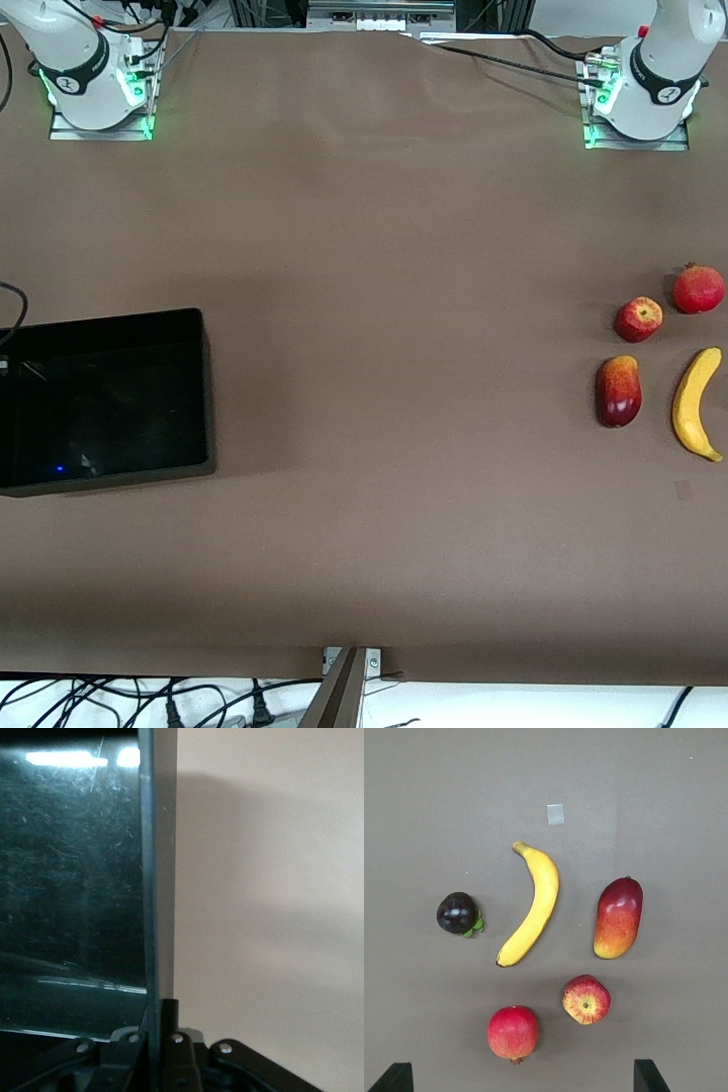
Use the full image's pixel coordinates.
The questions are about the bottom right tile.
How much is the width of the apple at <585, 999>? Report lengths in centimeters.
7.0 centimeters

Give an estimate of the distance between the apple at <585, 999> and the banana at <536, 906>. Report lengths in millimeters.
152 millimeters

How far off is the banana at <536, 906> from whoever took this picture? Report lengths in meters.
0.548 meters

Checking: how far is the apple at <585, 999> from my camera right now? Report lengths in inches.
21.0 inches

